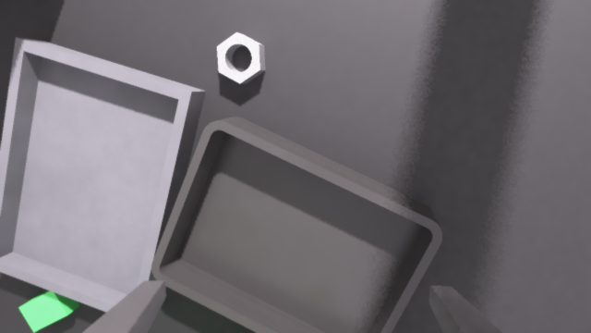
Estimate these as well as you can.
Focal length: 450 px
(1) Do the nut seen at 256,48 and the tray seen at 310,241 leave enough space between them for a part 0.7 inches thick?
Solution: Yes.
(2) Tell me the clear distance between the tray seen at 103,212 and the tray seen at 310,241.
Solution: 0.2 inches.
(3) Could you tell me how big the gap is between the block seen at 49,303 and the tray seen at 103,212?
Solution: 0.3 inches.
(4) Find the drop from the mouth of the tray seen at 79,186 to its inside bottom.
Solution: 0.8 inches.
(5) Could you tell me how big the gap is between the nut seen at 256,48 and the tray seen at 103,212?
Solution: 0.9 inches.
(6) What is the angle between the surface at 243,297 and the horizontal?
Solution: 90 deg.
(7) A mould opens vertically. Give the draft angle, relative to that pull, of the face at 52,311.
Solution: 90 deg.
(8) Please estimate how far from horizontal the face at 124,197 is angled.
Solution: 0 deg.
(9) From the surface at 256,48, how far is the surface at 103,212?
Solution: 7.6 inches.
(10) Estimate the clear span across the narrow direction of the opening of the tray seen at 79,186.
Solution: 5.2 inches.
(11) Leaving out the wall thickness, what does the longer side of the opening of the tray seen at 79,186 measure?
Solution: 7.2 inches.
